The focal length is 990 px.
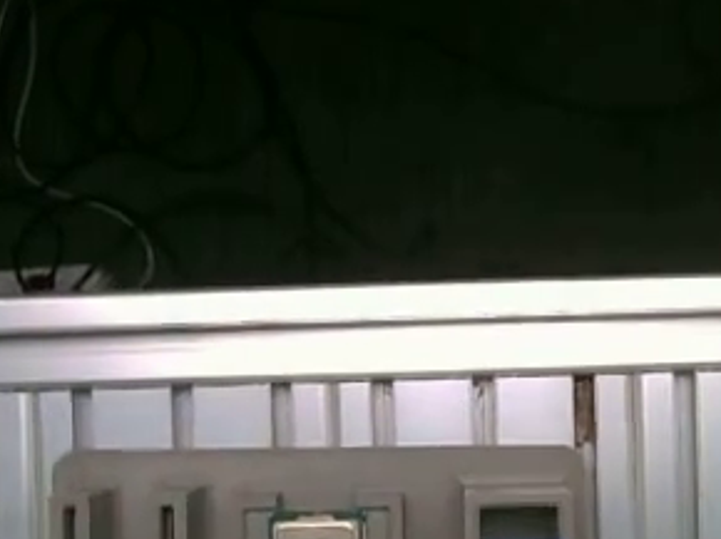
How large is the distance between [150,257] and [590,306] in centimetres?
94.9

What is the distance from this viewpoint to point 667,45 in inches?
47.86

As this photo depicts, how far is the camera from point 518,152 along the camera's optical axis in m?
1.223

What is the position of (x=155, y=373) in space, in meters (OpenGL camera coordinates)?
(-0.080, -0.042, -0.398)

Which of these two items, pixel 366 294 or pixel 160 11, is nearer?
pixel 366 294

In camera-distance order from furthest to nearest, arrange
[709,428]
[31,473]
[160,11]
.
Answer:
[160,11] > [31,473] > [709,428]

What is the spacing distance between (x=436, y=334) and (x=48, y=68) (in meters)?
1.047

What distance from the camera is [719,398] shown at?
37.1 cm

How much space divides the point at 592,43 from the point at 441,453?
3.127 feet

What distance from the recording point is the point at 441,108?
4.065 feet

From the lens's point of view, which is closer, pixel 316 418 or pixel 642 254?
pixel 316 418

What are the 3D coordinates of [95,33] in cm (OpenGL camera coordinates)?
(-32.3, 28.7, -130.7)

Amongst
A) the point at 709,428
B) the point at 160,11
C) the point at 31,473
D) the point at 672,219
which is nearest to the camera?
the point at 709,428

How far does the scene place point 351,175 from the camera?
1244 mm

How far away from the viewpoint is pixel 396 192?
1.235 metres

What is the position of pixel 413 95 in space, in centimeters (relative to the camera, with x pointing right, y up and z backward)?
(6.9, 21.1, -124.4)

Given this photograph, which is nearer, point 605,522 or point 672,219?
point 605,522

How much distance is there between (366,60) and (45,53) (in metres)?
0.401

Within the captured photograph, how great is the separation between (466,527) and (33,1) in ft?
3.784

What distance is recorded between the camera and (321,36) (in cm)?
126.5

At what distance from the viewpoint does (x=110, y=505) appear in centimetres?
38.1

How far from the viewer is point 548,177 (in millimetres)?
1216

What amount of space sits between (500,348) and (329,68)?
0.923 m
